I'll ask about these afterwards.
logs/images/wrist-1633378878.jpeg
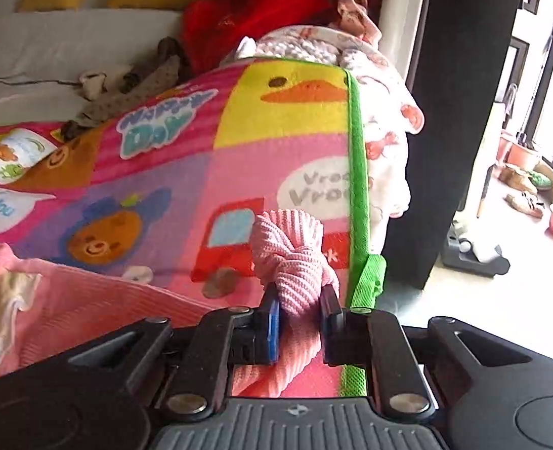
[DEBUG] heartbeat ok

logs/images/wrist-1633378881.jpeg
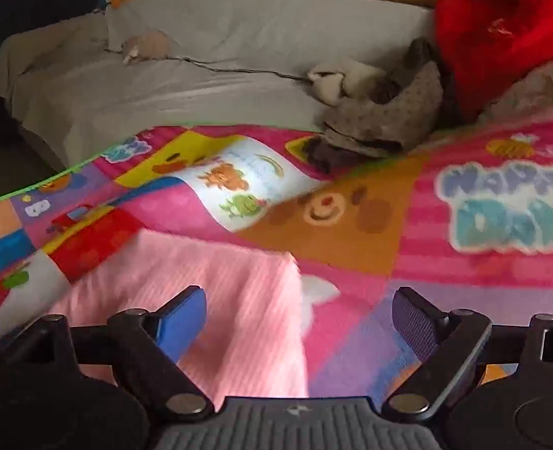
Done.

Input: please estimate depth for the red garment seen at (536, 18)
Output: 50.4 cm.
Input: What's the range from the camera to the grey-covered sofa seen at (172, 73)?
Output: 121.3 cm.
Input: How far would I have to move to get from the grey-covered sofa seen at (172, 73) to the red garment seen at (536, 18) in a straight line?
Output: 112.0 cm.
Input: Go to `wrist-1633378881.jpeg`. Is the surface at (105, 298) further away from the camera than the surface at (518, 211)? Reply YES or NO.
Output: NO.
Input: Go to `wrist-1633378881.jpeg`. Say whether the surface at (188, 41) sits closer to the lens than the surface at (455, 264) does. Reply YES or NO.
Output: NO.
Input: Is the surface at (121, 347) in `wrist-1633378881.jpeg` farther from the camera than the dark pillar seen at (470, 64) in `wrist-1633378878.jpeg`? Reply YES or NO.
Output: NO.
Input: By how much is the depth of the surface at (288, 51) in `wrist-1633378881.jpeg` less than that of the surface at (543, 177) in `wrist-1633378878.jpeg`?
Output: 124.1 cm.
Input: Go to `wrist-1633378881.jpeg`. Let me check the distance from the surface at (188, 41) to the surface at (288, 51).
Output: 53.6 cm.
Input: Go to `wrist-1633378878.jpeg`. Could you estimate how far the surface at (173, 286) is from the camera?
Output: 26.8 cm.
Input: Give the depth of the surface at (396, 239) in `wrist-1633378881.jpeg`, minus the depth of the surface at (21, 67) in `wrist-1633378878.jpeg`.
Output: -81.8 cm.
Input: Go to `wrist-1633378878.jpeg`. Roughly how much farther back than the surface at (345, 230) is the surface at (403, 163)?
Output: 17.4 cm.
